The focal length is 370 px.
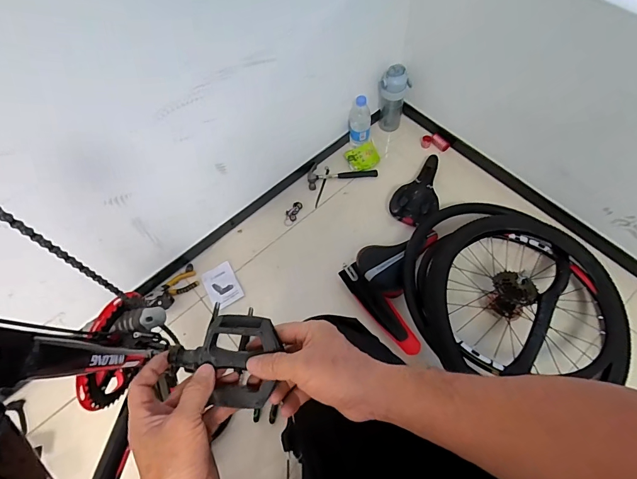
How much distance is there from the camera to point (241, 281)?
1.085m

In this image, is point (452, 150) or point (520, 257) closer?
point (520, 257)

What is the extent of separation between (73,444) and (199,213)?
0.671 meters

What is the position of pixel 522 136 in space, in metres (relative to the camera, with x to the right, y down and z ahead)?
(0.591, -0.299, 1.072)

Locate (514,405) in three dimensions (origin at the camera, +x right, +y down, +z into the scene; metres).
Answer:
(0.151, 0.128, 0.285)

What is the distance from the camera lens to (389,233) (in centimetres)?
110.5

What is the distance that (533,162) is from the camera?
1.088 meters

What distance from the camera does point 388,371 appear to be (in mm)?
328

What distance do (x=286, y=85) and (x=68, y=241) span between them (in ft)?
2.120

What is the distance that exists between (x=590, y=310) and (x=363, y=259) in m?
0.591

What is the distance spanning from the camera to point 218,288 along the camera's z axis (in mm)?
1080

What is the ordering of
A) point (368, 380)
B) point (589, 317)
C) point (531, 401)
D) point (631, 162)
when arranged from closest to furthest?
point (531, 401), point (368, 380), point (631, 162), point (589, 317)

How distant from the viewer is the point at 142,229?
0.924 meters

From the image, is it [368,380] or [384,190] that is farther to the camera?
[384,190]

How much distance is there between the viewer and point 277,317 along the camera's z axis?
100.3 cm

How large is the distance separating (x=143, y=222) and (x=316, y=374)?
0.742 m

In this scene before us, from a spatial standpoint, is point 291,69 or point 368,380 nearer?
point 368,380

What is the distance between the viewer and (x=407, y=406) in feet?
1.045

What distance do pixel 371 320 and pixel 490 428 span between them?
67.9 cm

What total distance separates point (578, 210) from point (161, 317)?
1094 millimetres

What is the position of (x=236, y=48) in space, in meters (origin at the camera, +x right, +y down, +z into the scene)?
(-0.189, -0.440, 0.851)

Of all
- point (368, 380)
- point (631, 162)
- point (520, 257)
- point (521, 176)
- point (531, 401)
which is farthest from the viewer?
point (521, 176)

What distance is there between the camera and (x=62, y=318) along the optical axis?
928 millimetres
